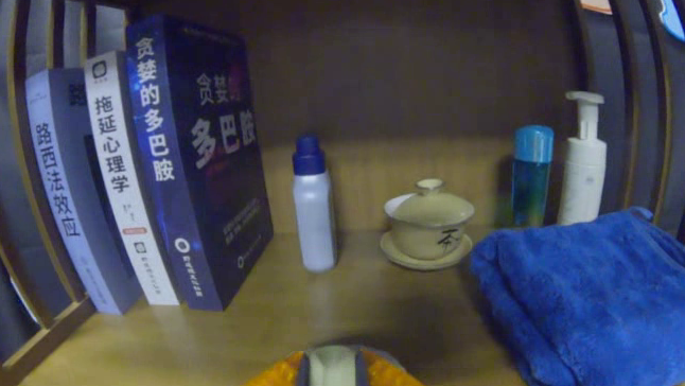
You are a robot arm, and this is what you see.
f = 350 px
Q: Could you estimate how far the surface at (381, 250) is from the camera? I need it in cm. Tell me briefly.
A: The surface at (381, 250) sits about 34.7 centimetres away.
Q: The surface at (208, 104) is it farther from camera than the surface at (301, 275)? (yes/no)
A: No.
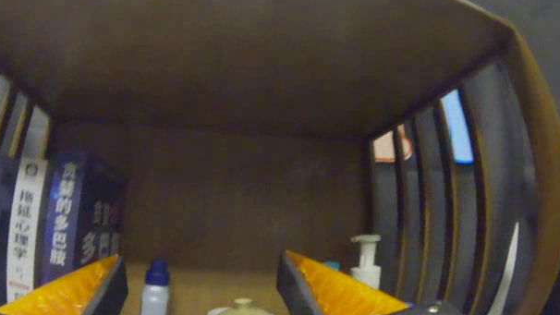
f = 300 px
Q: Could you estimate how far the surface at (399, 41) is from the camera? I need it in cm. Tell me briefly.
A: The surface at (399, 41) sits about 24.9 centimetres away.
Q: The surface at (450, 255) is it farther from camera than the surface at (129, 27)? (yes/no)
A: Yes.
